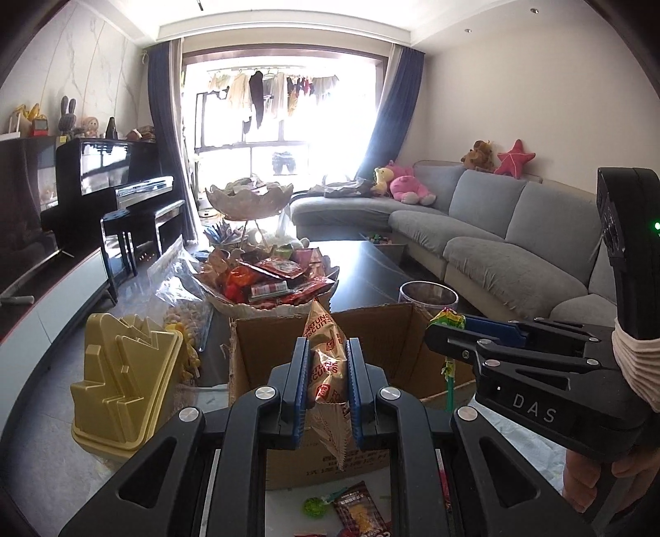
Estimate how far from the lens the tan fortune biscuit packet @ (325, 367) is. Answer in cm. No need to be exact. Close to 11 cm.
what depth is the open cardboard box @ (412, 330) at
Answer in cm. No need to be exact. The open cardboard box @ (412, 330) sits about 33 cm away.
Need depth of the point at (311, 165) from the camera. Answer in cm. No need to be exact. Looks like 384 cm.
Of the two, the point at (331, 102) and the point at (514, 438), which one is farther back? The point at (331, 102) is deeper.
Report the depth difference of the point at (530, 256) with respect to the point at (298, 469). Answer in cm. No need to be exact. 87 cm behind.
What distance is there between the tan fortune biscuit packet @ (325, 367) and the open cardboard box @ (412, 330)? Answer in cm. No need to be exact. Around 25 cm, point to point.
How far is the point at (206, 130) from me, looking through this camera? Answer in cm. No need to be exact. It's about 320 cm away.
